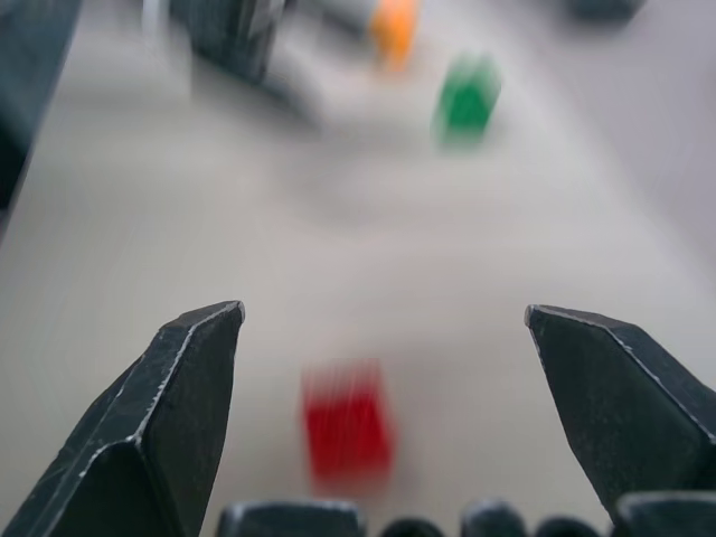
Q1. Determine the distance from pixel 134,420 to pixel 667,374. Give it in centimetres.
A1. 7.6

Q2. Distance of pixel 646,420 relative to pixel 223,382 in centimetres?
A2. 7.1

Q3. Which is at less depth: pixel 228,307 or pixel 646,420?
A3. pixel 646,420

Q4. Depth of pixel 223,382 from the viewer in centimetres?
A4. 8.5

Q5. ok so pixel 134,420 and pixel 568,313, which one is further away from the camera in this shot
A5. pixel 568,313

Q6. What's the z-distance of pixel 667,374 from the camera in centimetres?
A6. 6.5

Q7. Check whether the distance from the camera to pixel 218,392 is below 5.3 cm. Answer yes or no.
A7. No

